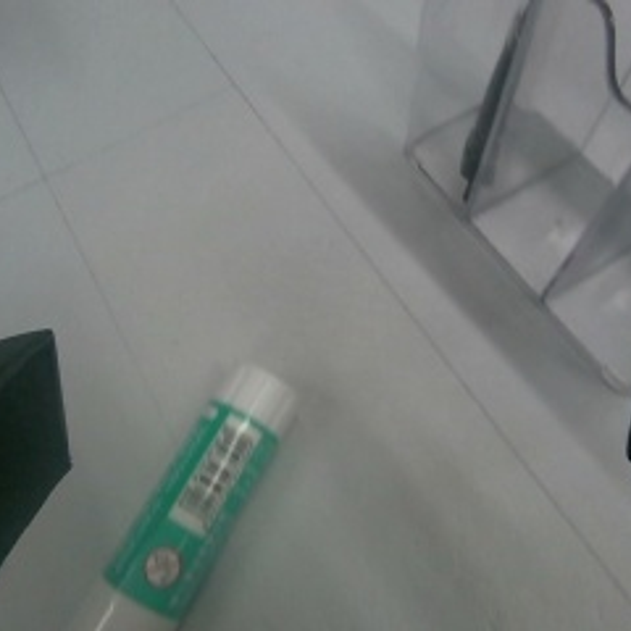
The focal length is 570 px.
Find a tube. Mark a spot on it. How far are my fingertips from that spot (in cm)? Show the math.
Where the fingertips would meet: pixel (338, 358), depth: about 11.2 cm
Tube: pixel (198, 490), depth: about 15.7 cm
Forward = object depth - fingertip depth = 15.7 - 11.2 = 4.5 cm
Right of the fingertips: about -3.5 cm
Down from the fingertips: about 4.0 cm
Distance = sqrt(forward^2 + right^2 + down^2) = sqrt(4.5^2 + (-3.5)^2 + 4.0^2) = 7.0 cm
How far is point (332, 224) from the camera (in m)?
0.22
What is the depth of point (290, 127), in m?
0.24
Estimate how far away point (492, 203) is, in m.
0.21
